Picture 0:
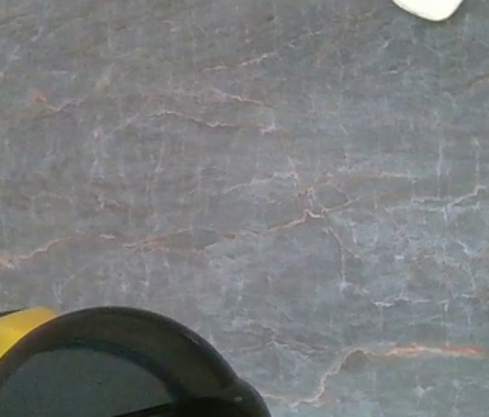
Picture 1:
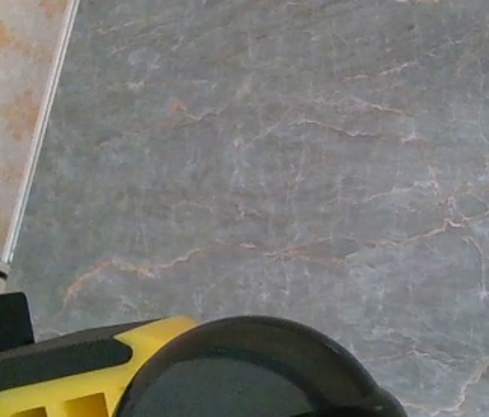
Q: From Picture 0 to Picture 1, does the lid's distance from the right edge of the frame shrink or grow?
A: shrink
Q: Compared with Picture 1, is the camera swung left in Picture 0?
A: no
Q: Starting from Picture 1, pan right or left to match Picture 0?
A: right
